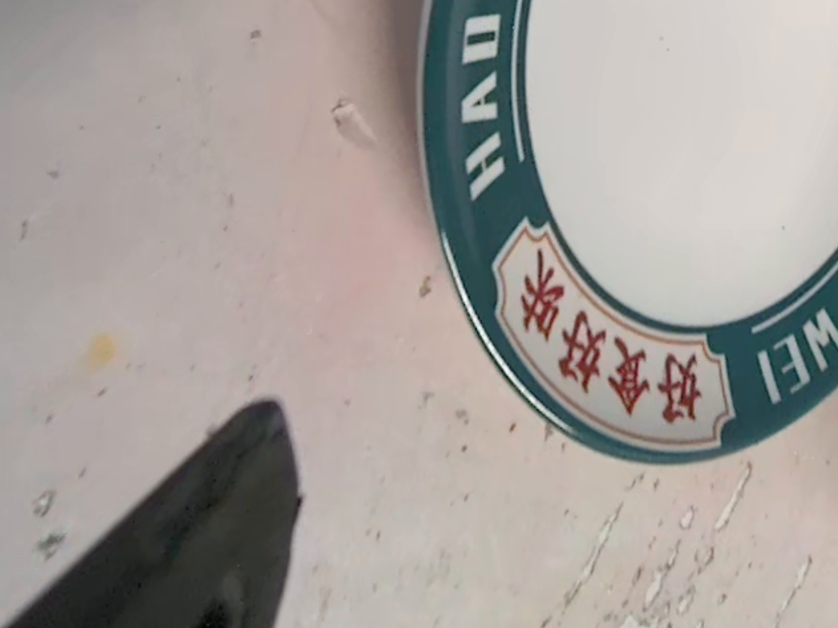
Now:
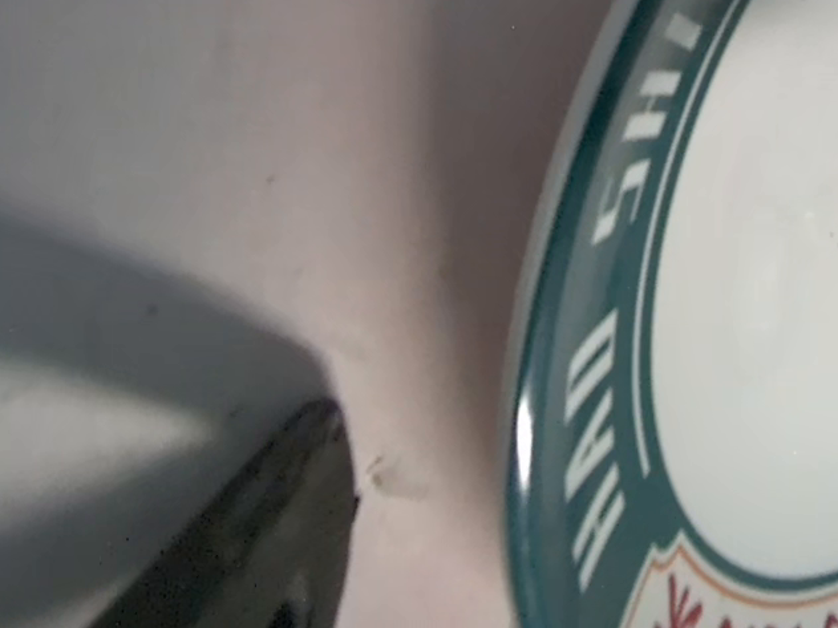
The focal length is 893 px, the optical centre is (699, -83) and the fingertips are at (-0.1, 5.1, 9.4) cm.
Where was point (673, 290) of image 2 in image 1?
[540, 27]
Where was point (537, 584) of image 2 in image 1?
[441, 169]
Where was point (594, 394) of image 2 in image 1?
[482, 65]
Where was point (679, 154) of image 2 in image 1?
out of view
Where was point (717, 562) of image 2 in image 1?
[578, 266]
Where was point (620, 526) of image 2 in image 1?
[501, 182]
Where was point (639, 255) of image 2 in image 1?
out of view
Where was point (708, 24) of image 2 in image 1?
out of view
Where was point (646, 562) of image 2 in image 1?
[519, 227]
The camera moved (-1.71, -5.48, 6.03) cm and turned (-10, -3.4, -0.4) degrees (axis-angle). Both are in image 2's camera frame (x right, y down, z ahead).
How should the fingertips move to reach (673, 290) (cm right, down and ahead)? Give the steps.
In image 1: (540, 27)
Lens distortion: small
With the camera's turn undone = (540, 27) rotated by (10, 3.4, 0.4) degrees = (595, -131)
Parallax in y = -131 - 290 = -421 px
Pixels from centre = -131 - (-83) = -48 px
Depth = (focal length · move down - pixels from centre · move ahead) / parallax = (893 · (-5.48) - (-48) · 6.03) / (-421) = (-4893.64 - (-289.44)) / (-421) = -4604.2 / (-421) = 10.9 cm
Right of the camera ≈ -0.3 cm
Down from the camera ≈ 4.2 cm
Offset = (right, down, depth) - fingertips = (-0.3, 4.2, 10.9) - (-0.1, 5.1, 9.4) = (-0.2, -0.9, 1.5) cm
If I closed now, would that point be between the fingertips? no
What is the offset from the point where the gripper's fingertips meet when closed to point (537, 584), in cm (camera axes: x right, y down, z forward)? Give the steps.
In image 1: (441, 169)
Lens distortion: small
With the camera's turn undone = (441, 169) rotated by (10, 3.4, 0.4) degrees = (504, 3)
Parallax in y = 3 - 584 = -581 px
Pixels from centre = 3 - (-83) = 86 px
Depth = (focal length · move down - pixels from centre · move ahead) / parallax = (893 · (-5.48) - 86 · 6.03) / (-581) = (-4893.64 - 518.58) / (-581) = -5412.22 / (-581) = 9.3 cm
Right of the camera ≈ -1.7 cm
Down from the camera ≈ 6.5 cm
Offset = (right, down, depth) - fingertips = (-1.7, 6.5, 9.3) - (-0.1, 5.1, 9.4) = (-1.6, 1.4, -0.1) cm
If I closed now, would that point be between the fingertips? maybe
